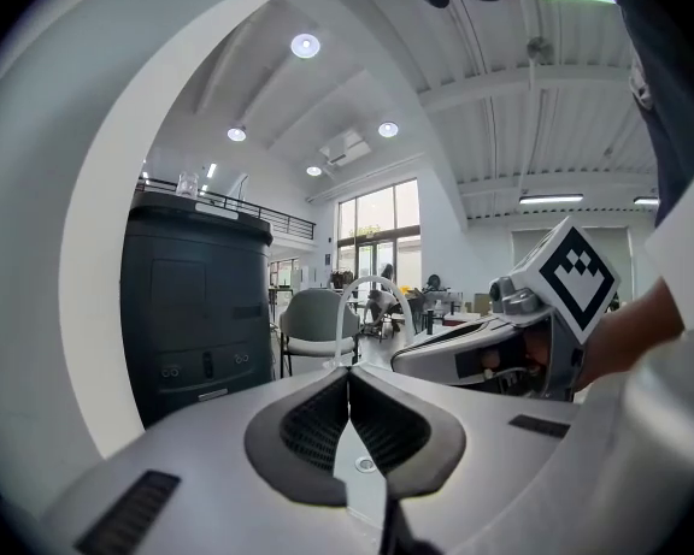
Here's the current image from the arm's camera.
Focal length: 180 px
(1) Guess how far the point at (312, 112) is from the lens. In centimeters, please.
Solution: 374.8 centimeters.
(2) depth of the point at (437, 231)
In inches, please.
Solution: 177.5 inches.
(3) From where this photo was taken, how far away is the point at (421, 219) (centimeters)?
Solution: 478.5 centimeters.
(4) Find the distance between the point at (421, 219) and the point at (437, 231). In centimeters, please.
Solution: 60.1 centimeters.
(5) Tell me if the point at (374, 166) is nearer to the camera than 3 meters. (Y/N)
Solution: N.
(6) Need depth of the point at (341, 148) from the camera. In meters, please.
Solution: 4.680 meters.
